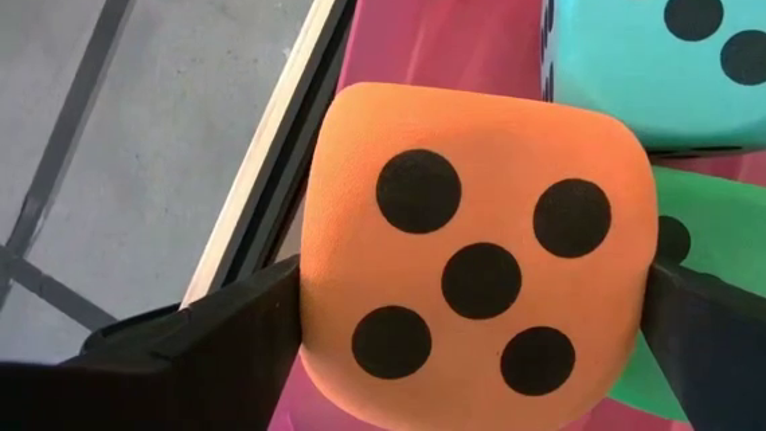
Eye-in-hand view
Question: How far is it from the fingertips to the die at (479, 228)? Use centimetres. Round it. Just the number.
Answer: 2

